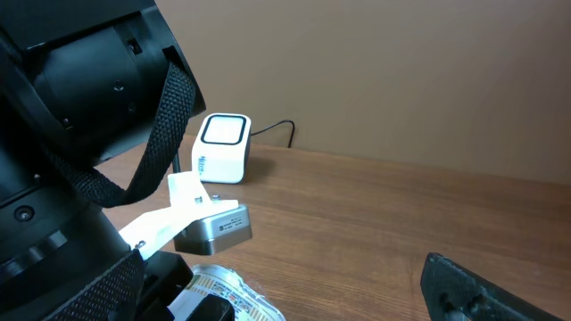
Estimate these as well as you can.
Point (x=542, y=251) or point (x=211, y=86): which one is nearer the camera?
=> point (x=542, y=251)
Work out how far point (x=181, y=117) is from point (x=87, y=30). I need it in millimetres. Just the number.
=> 45
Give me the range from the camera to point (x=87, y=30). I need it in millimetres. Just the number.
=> 105
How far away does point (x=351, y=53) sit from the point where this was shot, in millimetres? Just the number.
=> 542
